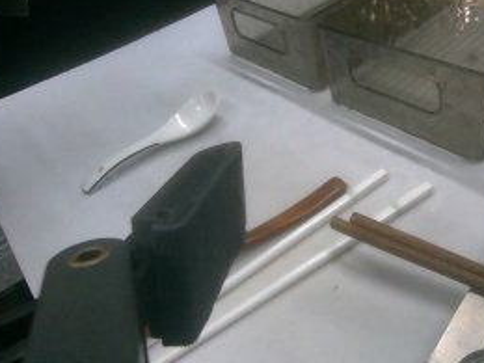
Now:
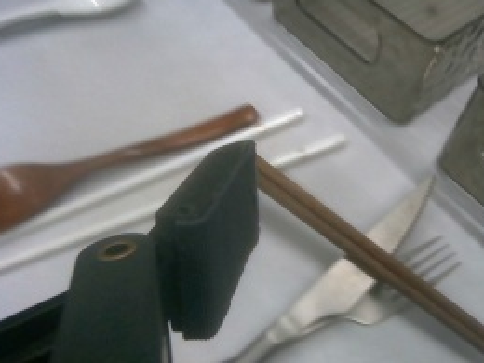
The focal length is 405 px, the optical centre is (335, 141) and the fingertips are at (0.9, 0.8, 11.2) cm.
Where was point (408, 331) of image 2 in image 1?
out of view
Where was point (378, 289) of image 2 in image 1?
out of view
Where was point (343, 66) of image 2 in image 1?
[409, 123]
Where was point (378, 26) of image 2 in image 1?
[435, 76]
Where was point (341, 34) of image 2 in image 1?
[400, 96]
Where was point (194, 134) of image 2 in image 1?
[294, 214]
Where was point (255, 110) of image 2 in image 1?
[343, 181]
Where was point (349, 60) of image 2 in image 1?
[413, 116]
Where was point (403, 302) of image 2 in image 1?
out of view
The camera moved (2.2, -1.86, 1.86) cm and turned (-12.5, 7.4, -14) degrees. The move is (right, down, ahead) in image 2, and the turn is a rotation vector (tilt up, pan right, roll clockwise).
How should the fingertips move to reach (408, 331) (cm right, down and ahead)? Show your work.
In image 1: out of view, so can't triangulate
Estimated depth ≈ 20.6 cm
Right of the camera = (x - centre x) * depth / focal length = (408 - 335) * 20.6 / 405 = 3.7 cm
Down from the camera = (y - centre y) * depth / focal length = (331 - 141) * 20.6 / 405 = 9.7 cm
Offset = (right, down, depth) - fingertips = (3.7, 9.7, 20.6) - (0.9, 0.8, 11.2) = (2.8, 8.9, 9.4) cm
Is that point where the fingertips would close? no
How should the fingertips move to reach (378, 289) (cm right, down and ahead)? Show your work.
In image 1: out of view, so can't triangulate
Estimated depth ≈ 20.9 cm
Right of the camera = (x - centre x) * depth / focal length = (378 - 335) * 20.9 / 405 = 2.2 cm
Down from the camera = (y - centre y) * depth / focal length = (289 - 141) * 20.9 / 405 = 7.6 cm
Offset = (right, down, depth) - fingertips = (2.2, 7.6, 20.9) - (0.9, 0.8, 11.2) = (1.3, 6.8, 9.7) cm
Is that point where the fingertips would close? no
